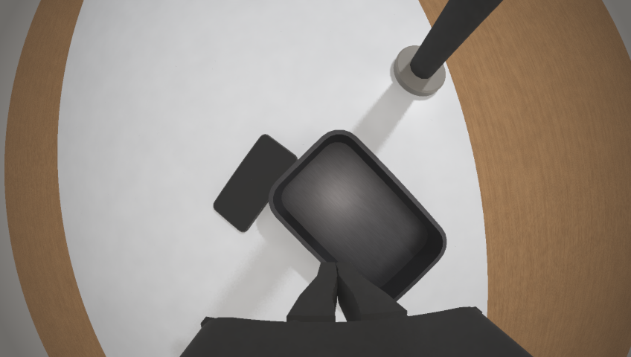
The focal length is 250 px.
From the viewpoint of this photo, pixel (535, 154) is 48.6 inches away.
From the lens, pixel (276, 72) is about 15.5 inches away.
Between the phone at pixel (253, 182) and pixel (578, 102), the object deeper in the scene is pixel (578, 102).
Of the bin at pixel (357, 214) and pixel (507, 75), nearest the camera position is the bin at pixel (357, 214).
The actual distance between the bin at pixel (357, 214) and the phone at pixel (253, 182) is close to 6.6 inches.
Weighing pixel (277, 116) against pixel (545, 246) for camera distance, the nearer is pixel (277, 116).
